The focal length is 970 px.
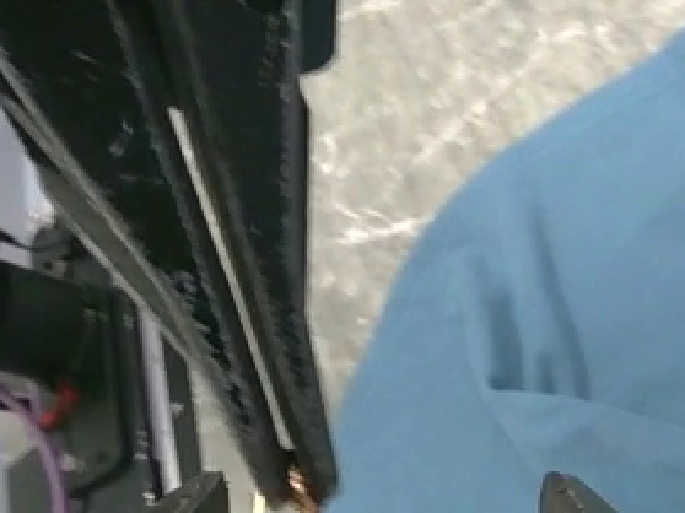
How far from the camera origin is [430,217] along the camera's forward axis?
45.5 centimetres

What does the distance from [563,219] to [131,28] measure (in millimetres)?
298

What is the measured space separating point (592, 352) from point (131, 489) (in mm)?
283

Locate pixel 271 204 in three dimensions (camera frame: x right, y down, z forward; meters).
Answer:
(-0.010, -0.007, 0.139)

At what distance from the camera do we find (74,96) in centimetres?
12.7

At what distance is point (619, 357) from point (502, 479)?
67mm

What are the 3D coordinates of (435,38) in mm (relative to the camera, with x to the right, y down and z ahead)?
(47, -107, 493)

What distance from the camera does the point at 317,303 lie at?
485 mm

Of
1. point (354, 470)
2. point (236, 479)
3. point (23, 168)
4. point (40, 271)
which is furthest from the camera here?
point (23, 168)

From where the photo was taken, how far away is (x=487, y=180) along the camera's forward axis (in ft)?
1.42

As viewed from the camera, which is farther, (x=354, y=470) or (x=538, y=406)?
(x=354, y=470)

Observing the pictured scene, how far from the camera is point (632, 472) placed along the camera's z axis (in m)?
0.32

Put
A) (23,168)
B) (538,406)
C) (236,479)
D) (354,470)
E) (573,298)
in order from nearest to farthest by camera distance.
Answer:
(538,406) < (573,298) < (354,470) < (236,479) < (23,168)

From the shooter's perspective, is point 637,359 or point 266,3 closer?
point 266,3

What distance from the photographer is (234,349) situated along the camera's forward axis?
5.66 inches

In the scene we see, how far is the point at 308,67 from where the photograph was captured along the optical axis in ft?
0.62

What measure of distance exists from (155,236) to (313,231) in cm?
36.9

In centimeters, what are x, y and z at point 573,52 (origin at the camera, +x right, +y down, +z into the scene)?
(10.2, -8.9, 43.2)

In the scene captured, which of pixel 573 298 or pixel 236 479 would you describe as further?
pixel 236 479

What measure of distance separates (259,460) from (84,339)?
1.488 ft

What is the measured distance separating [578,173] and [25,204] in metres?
0.44

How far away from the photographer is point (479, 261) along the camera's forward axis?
0.42 m

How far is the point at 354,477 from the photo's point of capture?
1.394ft
